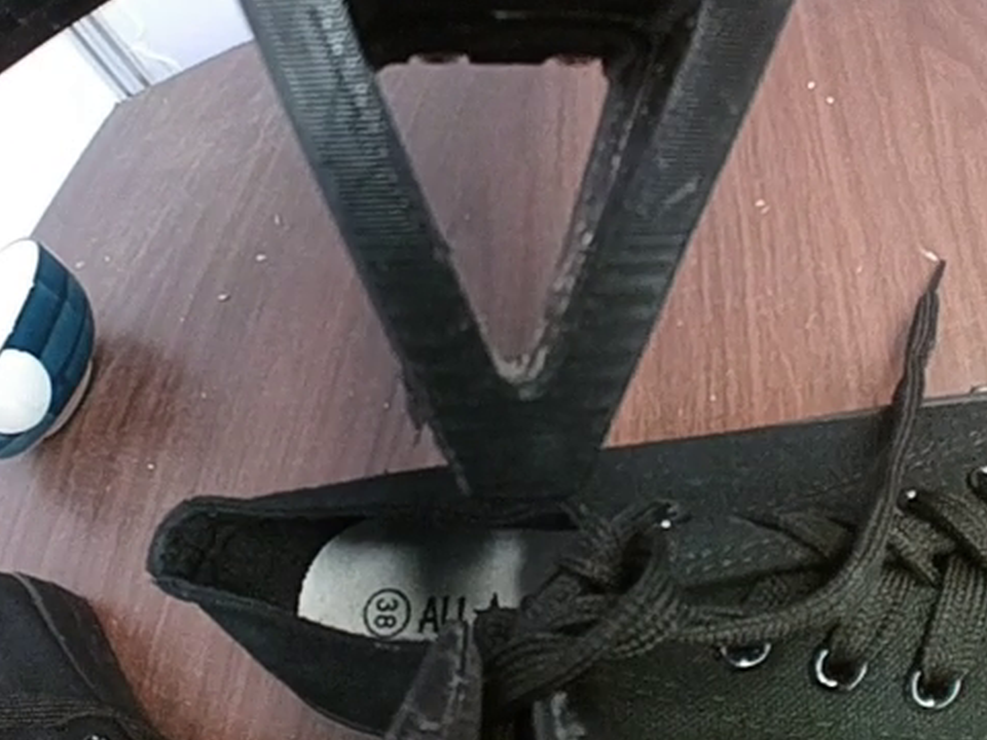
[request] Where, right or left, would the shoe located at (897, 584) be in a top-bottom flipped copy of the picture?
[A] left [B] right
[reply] B
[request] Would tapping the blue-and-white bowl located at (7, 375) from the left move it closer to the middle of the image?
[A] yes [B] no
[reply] A
